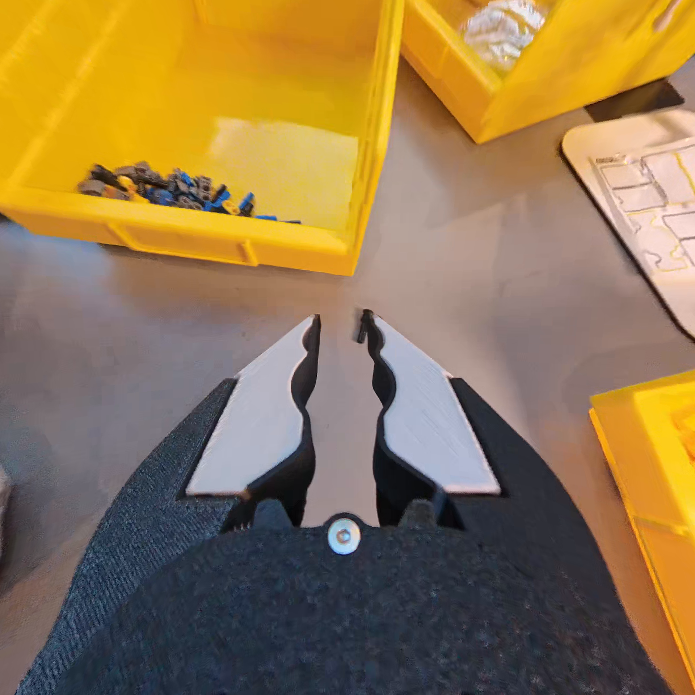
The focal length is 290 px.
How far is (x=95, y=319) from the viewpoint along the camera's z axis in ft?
0.646

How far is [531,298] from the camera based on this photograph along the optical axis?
0.221m

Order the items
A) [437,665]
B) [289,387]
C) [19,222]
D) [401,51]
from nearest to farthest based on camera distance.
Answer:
[437,665], [289,387], [19,222], [401,51]

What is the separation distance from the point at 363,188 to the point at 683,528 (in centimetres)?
21.2

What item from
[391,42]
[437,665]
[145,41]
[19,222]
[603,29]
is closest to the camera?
[437,665]

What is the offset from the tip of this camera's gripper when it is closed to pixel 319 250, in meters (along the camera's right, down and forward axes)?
(-0.016, -0.041, 0.014)

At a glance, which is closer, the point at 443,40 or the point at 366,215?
the point at 366,215

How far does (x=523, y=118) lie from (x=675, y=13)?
11.6 centimetres

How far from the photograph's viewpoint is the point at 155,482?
0.064 m

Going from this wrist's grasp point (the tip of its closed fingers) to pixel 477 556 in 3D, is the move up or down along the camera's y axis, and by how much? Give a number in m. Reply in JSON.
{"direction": "down", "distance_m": 0.050}

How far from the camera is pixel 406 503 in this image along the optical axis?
73 mm

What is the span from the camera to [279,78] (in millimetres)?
279

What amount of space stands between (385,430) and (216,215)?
159mm

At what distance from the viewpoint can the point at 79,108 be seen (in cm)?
19.4

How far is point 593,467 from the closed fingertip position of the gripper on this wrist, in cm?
18.2

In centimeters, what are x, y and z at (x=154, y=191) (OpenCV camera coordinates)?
(-14.2, -11.5, 21.5)

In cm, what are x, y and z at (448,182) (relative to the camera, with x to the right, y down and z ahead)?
(8.8, -14.4, 25.4)

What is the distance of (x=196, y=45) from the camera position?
0.286 meters

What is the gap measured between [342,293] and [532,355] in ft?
0.467

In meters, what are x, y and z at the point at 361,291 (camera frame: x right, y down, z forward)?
(0.010, -0.041, 0.215)

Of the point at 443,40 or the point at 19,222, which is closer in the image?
the point at 19,222

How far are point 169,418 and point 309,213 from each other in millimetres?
179

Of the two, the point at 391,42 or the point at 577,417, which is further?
the point at 577,417

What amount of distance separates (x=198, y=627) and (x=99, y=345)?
0.210 metres

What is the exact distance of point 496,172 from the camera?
0.852 ft

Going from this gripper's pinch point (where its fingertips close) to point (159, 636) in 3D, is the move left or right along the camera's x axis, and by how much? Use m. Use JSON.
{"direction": "left", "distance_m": 0.026}

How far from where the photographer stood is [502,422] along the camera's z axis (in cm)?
7.9
